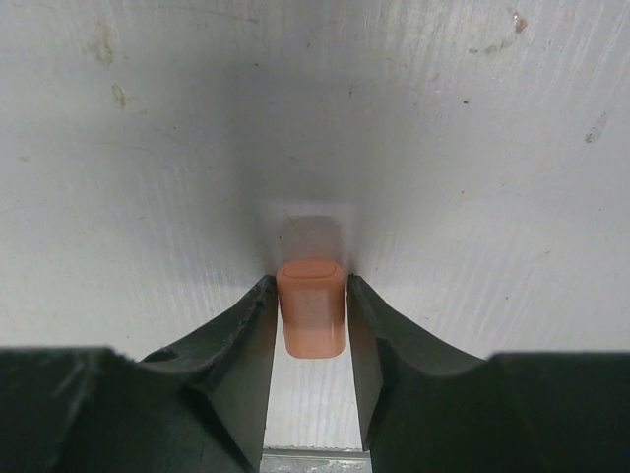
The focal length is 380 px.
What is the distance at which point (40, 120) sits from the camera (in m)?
0.12

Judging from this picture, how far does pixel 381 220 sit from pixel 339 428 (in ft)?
0.43

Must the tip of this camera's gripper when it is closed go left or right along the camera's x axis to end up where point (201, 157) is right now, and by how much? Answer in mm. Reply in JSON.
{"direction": "left", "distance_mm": 36}

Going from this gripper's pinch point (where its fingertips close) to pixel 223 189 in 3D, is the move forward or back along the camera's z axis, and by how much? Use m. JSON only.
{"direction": "back", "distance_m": 0.020}

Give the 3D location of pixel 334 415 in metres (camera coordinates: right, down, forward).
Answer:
(0.009, 0.092, 0.199)

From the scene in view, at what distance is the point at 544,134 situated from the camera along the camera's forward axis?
0.12 metres

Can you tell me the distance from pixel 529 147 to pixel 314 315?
0.297ft

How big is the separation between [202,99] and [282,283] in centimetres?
6.6

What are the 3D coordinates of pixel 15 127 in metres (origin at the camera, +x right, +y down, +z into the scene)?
(-0.094, -0.035, 0.119)

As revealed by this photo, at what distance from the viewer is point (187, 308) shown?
6.29 inches

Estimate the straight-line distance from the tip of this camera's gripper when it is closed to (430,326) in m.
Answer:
0.06

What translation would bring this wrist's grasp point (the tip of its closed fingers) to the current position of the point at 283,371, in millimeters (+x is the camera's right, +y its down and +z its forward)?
(-14, 44, 31)

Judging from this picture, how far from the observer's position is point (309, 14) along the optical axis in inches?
3.97

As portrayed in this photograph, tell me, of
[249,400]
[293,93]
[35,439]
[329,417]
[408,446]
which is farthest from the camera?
[329,417]

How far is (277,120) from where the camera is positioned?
0.12 m

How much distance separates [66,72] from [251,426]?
0.363ft

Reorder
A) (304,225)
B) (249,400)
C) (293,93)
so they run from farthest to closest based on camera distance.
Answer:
(304,225) → (293,93) → (249,400)

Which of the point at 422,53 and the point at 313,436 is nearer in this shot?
the point at 422,53

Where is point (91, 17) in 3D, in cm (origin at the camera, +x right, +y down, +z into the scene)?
(-6.1, -6.0, 10.2)

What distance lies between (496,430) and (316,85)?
0.10 meters

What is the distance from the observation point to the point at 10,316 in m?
0.16

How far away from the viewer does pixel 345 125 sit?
0.12 meters

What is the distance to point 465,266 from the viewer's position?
14.5 cm

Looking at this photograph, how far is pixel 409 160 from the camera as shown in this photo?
12.3cm

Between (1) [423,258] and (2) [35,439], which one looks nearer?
(2) [35,439]

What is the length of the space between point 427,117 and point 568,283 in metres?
0.09

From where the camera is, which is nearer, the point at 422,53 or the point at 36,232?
the point at 422,53
